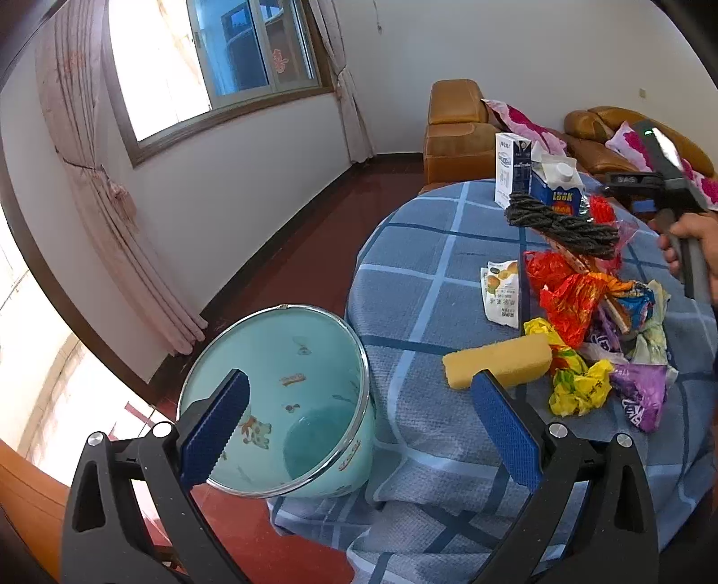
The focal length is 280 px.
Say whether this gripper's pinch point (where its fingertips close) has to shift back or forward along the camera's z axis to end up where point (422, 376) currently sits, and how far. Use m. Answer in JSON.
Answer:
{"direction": "forward", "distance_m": 0.091}

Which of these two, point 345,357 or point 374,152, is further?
point 374,152

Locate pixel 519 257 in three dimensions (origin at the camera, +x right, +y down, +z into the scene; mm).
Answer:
(214, -50, 325)

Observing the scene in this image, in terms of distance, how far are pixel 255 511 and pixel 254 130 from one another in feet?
5.862

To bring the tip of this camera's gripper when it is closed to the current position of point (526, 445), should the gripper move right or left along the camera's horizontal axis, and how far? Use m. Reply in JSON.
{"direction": "right", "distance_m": 0.049}

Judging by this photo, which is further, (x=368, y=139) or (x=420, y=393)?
(x=368, y=139)

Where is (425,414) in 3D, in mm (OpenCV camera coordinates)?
(50, 91, 194)

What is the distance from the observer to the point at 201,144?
1.019 meters

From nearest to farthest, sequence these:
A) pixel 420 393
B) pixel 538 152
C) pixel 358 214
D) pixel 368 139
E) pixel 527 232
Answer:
pixel 420 393, pixel 527 232, pixel 538 152, pixel 358 214, pixel 368 139

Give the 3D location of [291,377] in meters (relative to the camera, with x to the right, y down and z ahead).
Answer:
(-0.098, 0.118, 0.380)

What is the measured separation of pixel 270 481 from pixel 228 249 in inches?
49.56

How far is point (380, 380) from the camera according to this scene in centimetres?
23.3

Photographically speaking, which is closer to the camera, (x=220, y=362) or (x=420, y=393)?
(x=420, y=393)

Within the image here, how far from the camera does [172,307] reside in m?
0.902

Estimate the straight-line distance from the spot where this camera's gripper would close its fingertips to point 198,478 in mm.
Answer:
88

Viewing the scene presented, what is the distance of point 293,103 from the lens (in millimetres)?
1549

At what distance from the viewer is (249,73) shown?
3.962 ft

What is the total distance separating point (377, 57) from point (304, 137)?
3.826ft

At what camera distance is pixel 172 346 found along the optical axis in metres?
0.972

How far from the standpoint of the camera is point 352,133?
2.235 m

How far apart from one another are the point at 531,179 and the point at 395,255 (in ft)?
0.900

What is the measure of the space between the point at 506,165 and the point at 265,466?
1.986 feet

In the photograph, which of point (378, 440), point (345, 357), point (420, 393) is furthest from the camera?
point (345, 357)

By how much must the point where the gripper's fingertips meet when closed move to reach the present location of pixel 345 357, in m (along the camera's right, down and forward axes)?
(-0.016, 0.035, 0.178)

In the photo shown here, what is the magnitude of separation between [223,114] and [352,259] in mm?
1077

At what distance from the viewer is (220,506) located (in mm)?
633

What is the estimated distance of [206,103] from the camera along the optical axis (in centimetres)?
102.0
